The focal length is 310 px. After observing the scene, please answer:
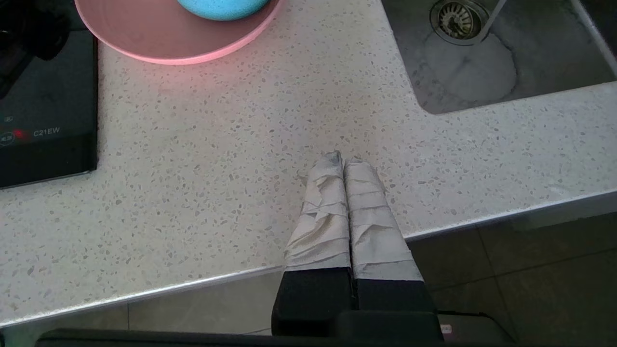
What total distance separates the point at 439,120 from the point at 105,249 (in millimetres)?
306

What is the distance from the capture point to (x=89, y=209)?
261 mm

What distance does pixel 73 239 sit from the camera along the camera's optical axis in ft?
0.834

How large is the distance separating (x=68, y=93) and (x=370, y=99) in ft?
0.915

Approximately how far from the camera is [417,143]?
10.99 inches

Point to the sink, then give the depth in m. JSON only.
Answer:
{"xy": [554, 73], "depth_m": 0.307}

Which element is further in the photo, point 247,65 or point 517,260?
point 517,260

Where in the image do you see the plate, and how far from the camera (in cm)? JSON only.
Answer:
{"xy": [159, 44], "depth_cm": 29.6}

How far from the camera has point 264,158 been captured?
0.275 m

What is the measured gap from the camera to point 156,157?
0.275 metres

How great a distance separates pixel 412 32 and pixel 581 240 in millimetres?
1183

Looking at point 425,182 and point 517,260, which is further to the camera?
point 517,260

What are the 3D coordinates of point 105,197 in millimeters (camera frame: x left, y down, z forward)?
(173, 17, 264)

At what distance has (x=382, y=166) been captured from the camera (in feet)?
0.891

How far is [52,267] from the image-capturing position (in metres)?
0.248

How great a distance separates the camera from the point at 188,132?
0.926ft

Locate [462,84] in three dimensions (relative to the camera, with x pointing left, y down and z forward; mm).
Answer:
(-146, -89, 300)

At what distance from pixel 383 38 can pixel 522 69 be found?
140mm
